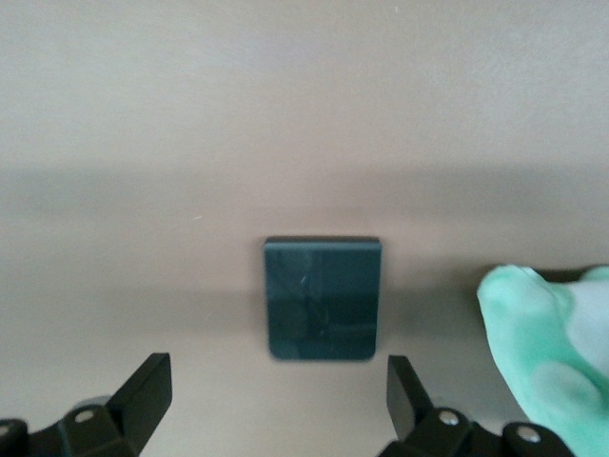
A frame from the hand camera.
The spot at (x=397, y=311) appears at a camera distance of 0.26 m.
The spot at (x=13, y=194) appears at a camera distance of 0.24 m.
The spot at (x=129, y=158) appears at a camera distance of 0.23 m.
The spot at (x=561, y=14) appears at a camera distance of 0.20 m.
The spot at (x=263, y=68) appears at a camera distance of 0.21 m.
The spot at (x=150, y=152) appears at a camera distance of 0.23 m.
